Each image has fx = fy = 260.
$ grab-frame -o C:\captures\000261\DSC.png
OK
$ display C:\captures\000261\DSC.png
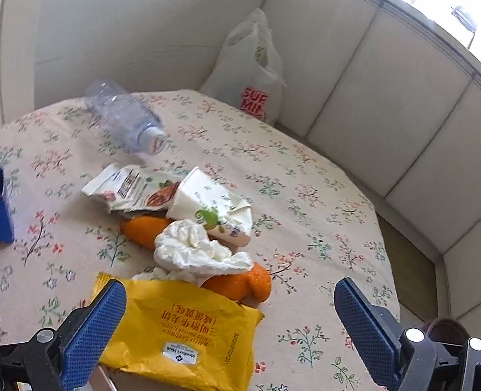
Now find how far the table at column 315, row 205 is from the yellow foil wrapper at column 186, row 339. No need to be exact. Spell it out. two hundred seventy-eight millimetres
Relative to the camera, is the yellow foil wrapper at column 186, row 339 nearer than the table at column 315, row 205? yes
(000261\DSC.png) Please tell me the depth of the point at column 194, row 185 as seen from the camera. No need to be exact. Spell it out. two hundred forty-two millimetres
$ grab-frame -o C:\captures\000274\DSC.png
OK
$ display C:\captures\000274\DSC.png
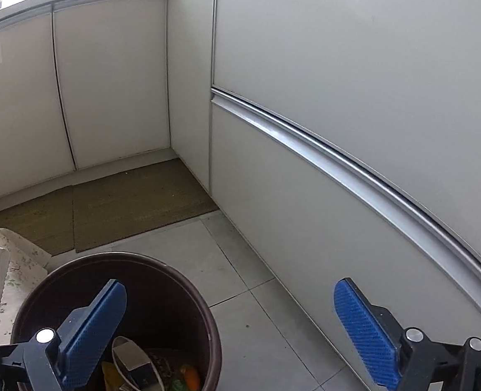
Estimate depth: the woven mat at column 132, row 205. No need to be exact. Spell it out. eight hundred thirty-three millimetres
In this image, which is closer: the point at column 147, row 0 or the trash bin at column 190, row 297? the trash bin at column 190, row 297
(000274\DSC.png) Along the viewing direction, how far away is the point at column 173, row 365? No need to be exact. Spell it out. four hundred eighteen millimetres
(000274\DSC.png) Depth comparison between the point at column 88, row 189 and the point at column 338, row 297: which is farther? the point at column 88, row 189
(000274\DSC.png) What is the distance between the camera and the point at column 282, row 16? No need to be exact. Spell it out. three hundred twenty millimetres
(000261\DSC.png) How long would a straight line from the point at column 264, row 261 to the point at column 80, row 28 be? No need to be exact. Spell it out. five hundred forty-seven millimetres
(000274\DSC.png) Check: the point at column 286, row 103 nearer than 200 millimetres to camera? no
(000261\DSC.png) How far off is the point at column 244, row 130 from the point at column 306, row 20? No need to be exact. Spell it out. six hundred forty-seven millimetres
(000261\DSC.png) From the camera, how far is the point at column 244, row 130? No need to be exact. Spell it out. four hundred fifty-seven millimetres
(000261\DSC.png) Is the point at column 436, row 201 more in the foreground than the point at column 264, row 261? no
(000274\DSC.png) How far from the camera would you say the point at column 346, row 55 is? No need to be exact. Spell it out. two hundred fifty-six millimetres
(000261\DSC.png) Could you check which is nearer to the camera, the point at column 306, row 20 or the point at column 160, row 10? the point at column 160, row 10
